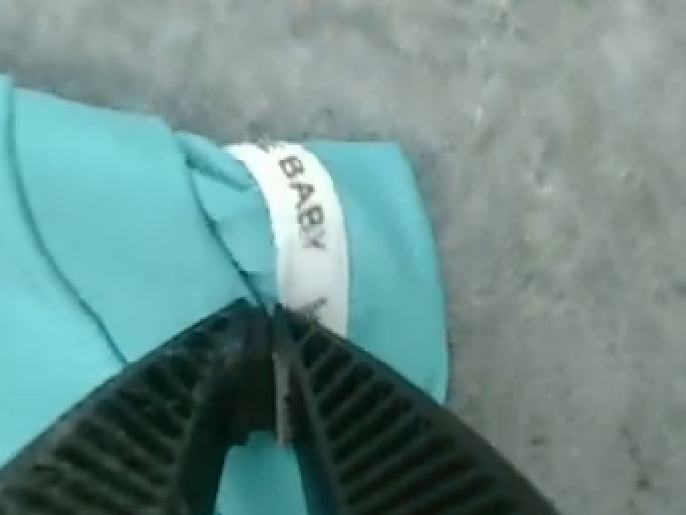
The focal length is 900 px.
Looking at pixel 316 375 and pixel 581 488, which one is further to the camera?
pixel 581 488

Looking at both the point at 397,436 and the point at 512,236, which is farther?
the point at 512,236

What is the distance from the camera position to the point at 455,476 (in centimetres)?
9.8

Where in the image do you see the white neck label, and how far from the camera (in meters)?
[304,224], 0.120 meters

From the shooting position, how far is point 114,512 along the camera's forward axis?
9.3 centimetres

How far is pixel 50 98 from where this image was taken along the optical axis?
117mm

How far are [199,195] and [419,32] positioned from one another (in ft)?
0.12

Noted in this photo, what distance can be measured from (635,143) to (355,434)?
0.194 ft

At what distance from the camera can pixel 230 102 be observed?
0.12 meters

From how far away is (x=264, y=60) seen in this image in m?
0.12

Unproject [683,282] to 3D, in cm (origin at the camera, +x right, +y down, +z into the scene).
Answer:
(5.0, 0.4, 13.4)

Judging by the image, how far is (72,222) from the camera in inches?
4.68

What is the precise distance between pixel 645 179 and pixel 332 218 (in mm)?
46

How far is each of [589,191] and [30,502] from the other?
0.08 meters

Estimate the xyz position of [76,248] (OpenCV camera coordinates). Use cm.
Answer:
(-3.6, -0.1, 12.0)

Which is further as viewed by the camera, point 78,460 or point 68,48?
point 68,48

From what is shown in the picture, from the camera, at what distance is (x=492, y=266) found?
0.13 metres

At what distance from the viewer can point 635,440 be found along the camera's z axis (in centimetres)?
13.9
